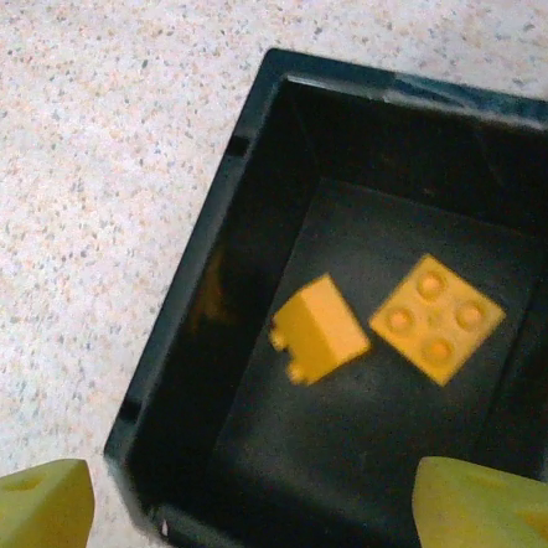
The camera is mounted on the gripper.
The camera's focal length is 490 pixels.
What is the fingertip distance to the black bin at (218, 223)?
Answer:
Approximately 3.3 inches.
